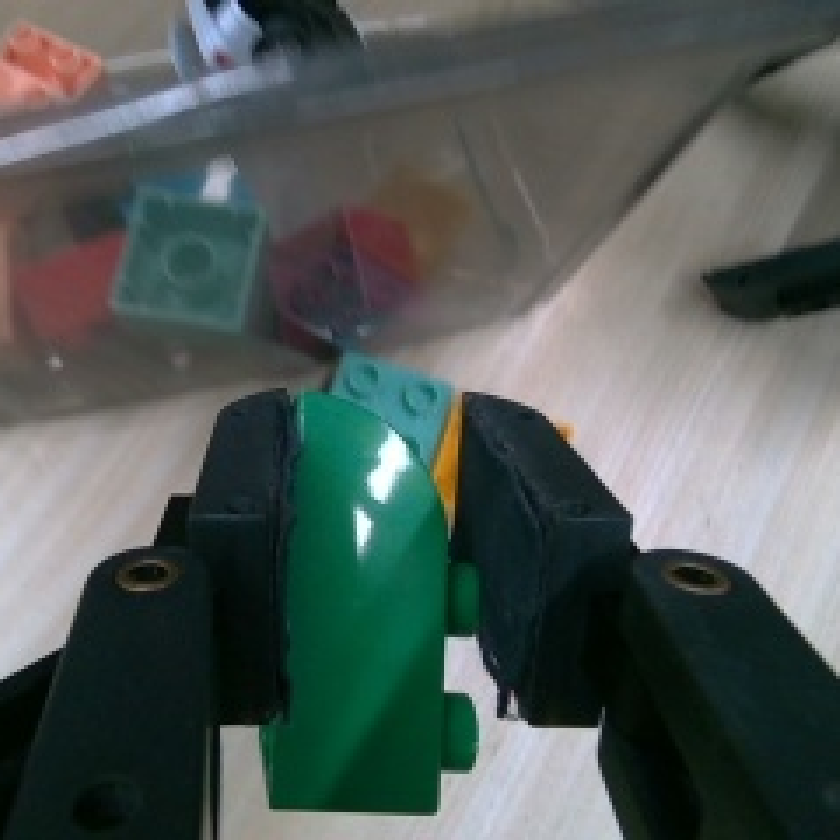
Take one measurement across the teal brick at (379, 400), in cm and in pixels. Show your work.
Actual size ≈ 3.2 cm
Edges: (332, 381), (443, 426)
Apparent size = √((443 − 332)² + (426 − 381)²) = 120 px
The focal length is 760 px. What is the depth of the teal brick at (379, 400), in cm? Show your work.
Depth = focal length × actual size ÷ apparent size = 760 × 3.2 ÷ 120 = 20.3 cm
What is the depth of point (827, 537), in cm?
21.5
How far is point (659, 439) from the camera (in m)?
0.225
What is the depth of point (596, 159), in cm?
15.2
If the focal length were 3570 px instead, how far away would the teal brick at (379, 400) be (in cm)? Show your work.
Depth = focal length × actual size ÷ apparent size = 3570 × 3.2 ÷ 120 = 95.2 cm
